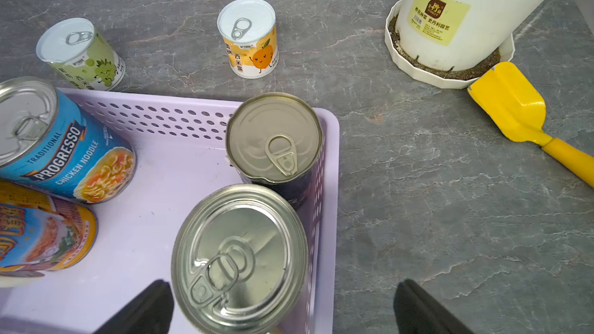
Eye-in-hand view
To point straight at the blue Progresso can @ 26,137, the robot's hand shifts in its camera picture up.
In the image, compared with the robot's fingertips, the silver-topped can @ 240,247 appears higher.
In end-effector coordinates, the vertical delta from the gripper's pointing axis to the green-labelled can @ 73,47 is 7 centimeters up.
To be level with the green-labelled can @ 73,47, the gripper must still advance 27 centimeters.
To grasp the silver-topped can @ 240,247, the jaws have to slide left.
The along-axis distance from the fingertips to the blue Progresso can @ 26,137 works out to 12 centimeters.
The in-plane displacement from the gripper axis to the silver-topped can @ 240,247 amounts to 3 centimeters left and 3 centimeters down.
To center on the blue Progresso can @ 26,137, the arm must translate left.
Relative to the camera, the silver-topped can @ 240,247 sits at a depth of 15 centimeters.
